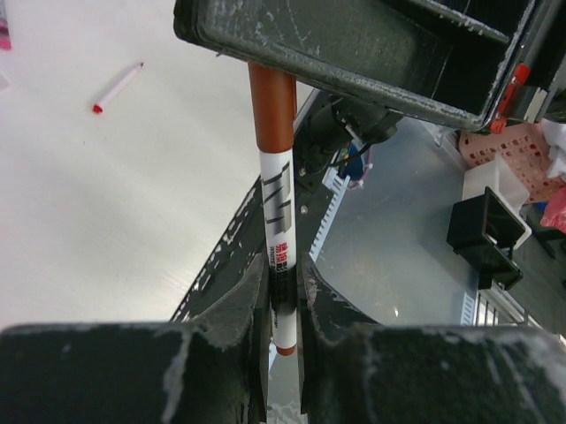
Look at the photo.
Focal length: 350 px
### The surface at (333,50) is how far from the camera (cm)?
Approximately 7.8 centimeters

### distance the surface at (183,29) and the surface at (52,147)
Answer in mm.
Approximately 321 millimeters

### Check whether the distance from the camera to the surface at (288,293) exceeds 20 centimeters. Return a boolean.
False

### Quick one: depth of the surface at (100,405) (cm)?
Approximately 3.0 centimeters

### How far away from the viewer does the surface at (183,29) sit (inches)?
Approximately 2.9 inches

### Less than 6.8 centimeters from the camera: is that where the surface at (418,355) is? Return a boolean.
True

